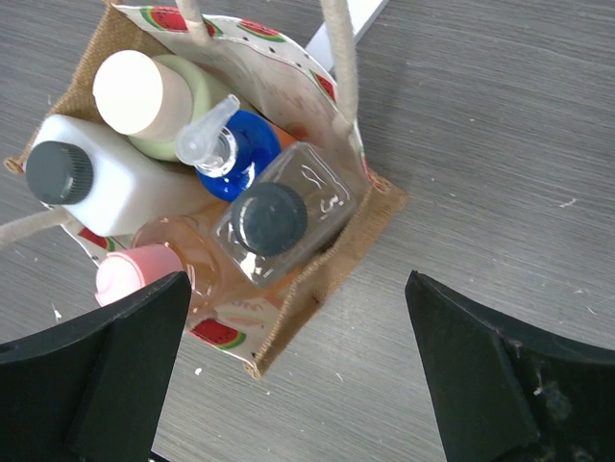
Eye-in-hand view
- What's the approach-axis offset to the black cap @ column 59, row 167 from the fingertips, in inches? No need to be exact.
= 3
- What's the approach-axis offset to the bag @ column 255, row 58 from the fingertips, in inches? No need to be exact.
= 6
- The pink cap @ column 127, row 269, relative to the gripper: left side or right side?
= left
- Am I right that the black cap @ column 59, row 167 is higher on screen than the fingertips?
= yes
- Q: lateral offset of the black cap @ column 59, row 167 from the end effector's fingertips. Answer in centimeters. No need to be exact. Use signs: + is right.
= -13
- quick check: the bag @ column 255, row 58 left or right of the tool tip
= left
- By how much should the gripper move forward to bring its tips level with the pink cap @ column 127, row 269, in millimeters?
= 15
